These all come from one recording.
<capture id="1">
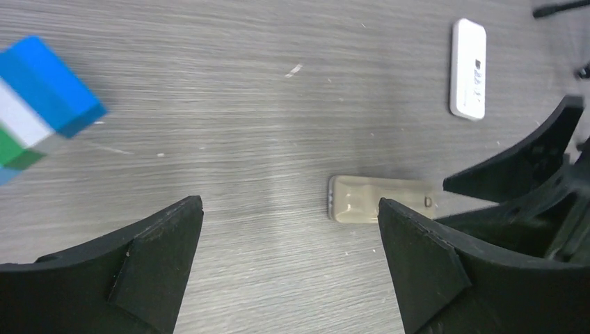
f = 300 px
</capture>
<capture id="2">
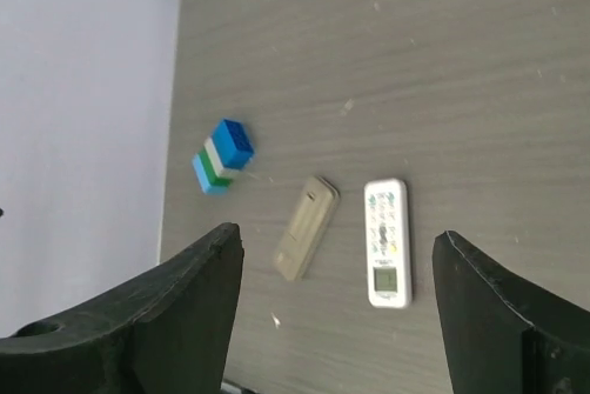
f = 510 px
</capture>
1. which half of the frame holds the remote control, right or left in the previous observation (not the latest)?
Right.
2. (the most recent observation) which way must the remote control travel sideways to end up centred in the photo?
Left.
